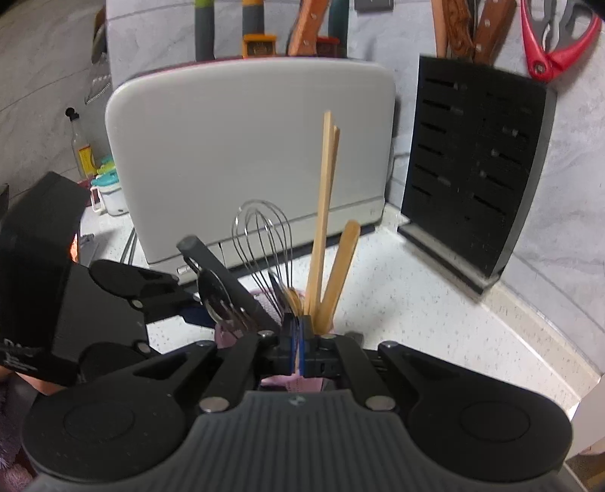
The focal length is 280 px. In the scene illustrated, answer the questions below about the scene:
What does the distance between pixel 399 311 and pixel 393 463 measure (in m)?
0.316

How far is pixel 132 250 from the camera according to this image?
0.442m

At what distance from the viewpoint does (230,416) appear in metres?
0.049

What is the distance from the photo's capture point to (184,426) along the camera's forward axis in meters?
0.045

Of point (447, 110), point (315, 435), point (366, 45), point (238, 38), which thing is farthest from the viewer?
point (366, 45)

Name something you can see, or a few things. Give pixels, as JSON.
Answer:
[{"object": "basket", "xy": [226, 338]}]

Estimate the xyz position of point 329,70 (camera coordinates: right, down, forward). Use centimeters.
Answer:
(3.7, -21.5, 27.9)

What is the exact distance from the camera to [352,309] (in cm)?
33.6

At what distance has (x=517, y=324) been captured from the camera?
27.4 cm

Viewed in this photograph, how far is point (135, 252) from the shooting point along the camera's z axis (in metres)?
0.438

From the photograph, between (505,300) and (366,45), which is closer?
(505,300)

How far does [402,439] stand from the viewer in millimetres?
42

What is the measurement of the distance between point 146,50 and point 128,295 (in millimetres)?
343

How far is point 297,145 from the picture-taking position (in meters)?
0.320

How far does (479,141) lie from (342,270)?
8.17 inches

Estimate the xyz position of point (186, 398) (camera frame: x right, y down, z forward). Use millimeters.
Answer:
(-28, 36, 60)

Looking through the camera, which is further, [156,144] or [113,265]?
[156,144]

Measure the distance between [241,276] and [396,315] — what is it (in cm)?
21.3
